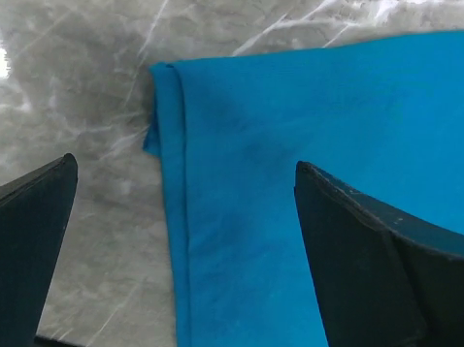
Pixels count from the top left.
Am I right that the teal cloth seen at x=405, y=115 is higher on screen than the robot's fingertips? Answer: Yes.
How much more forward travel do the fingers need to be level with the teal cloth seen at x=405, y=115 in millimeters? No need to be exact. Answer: Measured along the approach axis, the fingertips are short of the teal cloth by 74 mm.
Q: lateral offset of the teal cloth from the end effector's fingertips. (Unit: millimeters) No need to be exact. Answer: The sideways correction needed to align the end effector with the teal cloth is 133 mm right.
